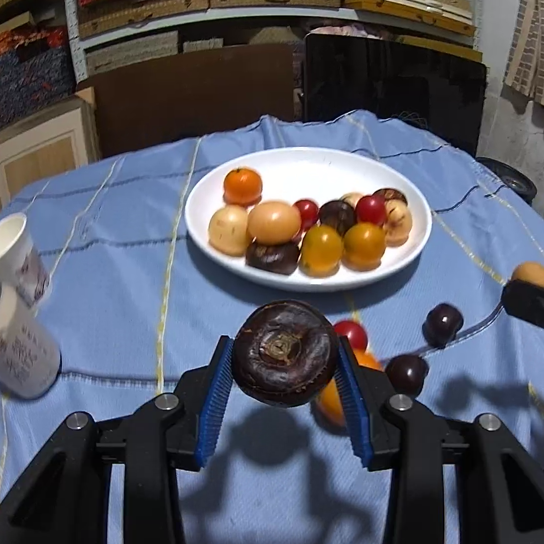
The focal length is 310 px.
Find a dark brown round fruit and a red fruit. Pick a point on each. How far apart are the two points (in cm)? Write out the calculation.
Dark brown round fruit: pixel (285, 346), depth: about 10.8 cm
Red fruit: pixel (371, 208), depth: about 26.1 cm
Gap in the image plane: about 11.4 cm
Depth gap = 26.1 - 10.8 = 15.3 cm
Straight-line distance = sqrt(gap in the image plane^2 + depth gap^2) = sqrt(11.4^2 + 15.3^2) = 19.1 cm
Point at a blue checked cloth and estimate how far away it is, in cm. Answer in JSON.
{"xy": [285, 508], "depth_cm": 13.9}
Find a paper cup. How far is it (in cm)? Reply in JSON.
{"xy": [21, 268], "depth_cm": 20.6}
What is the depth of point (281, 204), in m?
0.25
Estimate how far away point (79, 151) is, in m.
0.96
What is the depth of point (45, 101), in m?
0.88
